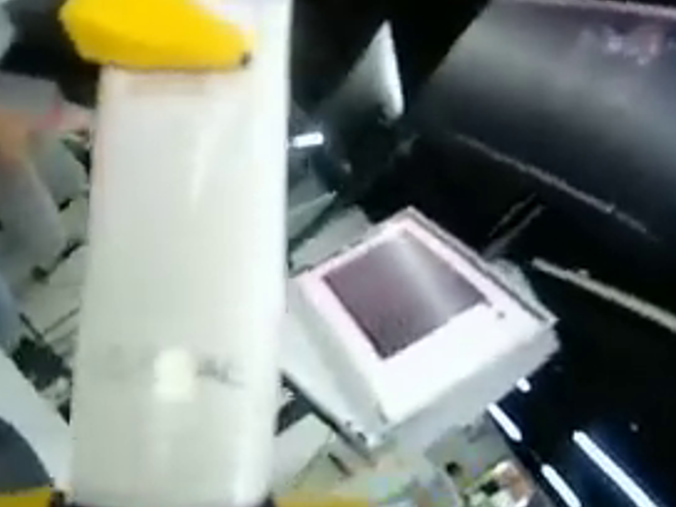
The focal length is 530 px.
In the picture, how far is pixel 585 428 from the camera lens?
4.818 m

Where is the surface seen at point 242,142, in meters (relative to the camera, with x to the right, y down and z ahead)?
(-0.022, -0.027, 0.123)

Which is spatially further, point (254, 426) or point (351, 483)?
point (351, 483)

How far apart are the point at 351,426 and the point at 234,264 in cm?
42.3

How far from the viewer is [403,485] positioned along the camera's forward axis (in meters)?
3.357

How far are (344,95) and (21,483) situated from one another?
1.231 meters

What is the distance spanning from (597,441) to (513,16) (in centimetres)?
500.4

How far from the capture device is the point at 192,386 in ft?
0.355

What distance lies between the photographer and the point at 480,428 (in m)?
5.254

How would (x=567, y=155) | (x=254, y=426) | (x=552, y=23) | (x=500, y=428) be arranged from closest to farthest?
(x=254, y=426) < (x=567, y=155) < (x=552, y=23) < (x=500, y=428)

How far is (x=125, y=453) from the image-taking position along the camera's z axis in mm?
100

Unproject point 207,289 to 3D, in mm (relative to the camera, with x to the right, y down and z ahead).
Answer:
(-29, 8, 114)

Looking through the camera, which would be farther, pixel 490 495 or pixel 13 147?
pixel 490 495

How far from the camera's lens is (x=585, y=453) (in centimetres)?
469.3

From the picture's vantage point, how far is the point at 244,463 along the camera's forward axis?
0.348 feet

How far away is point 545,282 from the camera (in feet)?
15.517

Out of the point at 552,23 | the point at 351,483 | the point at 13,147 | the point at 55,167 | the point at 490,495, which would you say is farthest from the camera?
the point at 490,495

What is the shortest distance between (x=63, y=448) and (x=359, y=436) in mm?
288

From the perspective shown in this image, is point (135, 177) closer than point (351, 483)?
Yes

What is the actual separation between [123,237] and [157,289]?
1.5 centimetres

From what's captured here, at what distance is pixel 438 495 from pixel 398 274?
286.1 cm

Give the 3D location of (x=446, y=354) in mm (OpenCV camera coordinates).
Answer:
(128, 111, 584)

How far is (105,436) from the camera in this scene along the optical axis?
3.93 inches
